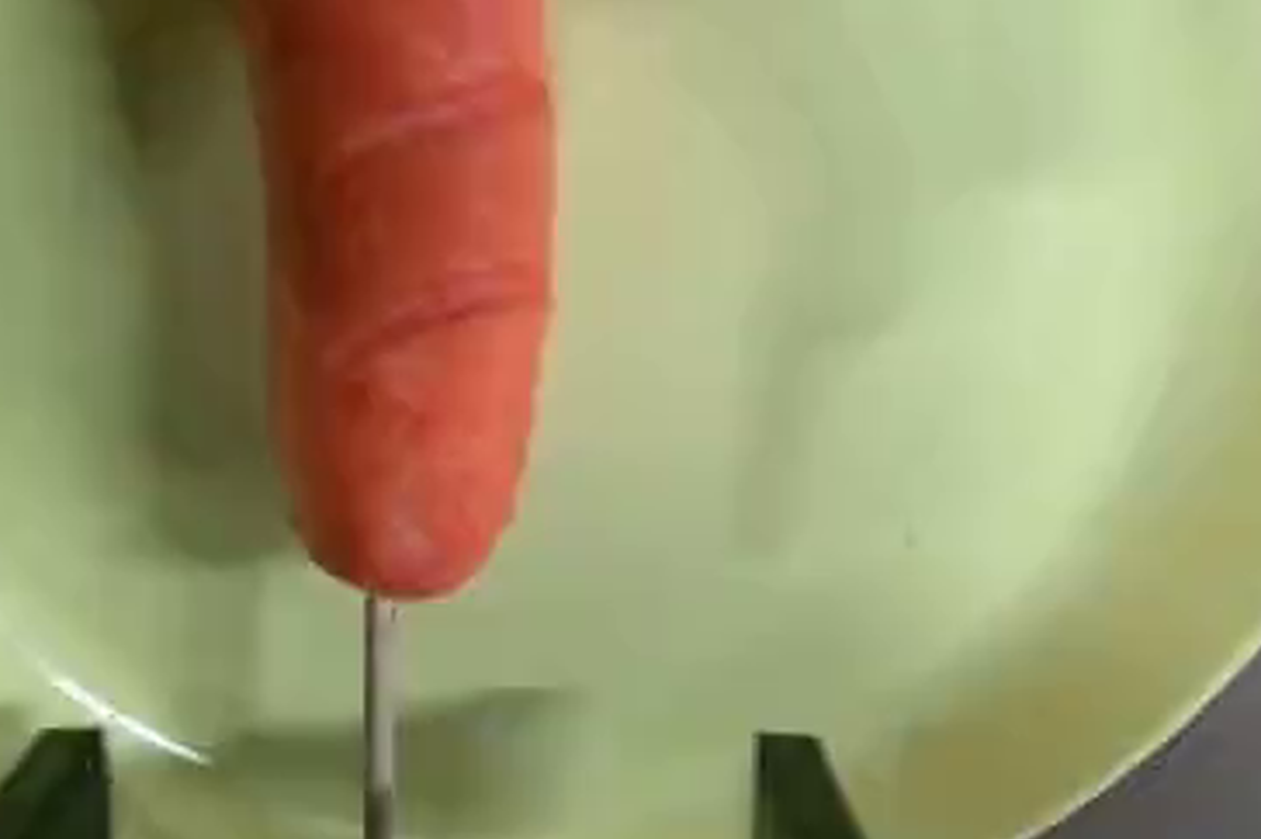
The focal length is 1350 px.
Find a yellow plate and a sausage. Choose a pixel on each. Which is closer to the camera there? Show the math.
Yellow plate: at (1058, 188), depth ≈ 15.1 cm
Sausage: at (368, 53), depth ≈ 11.4 cm
Comparison: 11.4 < 15.1
Closer: sausage
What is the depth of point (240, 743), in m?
0.170
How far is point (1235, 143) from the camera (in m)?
0.149
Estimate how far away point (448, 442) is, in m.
0.126
